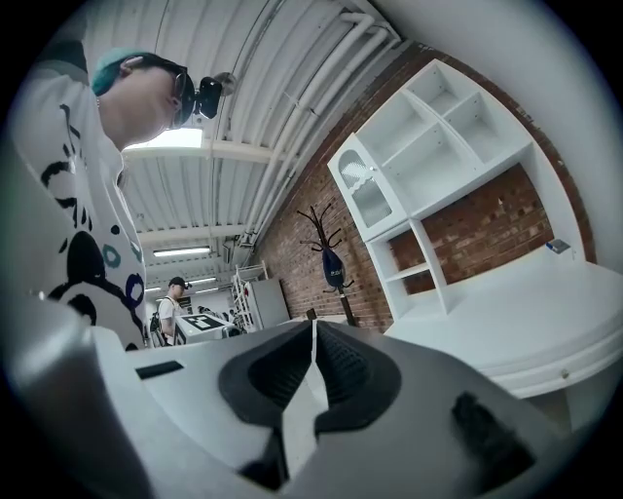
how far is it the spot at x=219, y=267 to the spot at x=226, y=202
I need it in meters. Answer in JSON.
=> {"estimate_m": 3.197}
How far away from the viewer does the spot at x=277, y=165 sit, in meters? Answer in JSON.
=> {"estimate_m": 1.659}
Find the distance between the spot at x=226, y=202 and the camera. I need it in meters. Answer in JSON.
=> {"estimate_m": 2.344}
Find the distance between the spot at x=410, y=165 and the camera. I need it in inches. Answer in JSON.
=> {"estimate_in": 29.1}
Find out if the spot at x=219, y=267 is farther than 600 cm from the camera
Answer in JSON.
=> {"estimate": false}
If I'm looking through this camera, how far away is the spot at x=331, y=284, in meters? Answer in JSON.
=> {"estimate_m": 1.046}
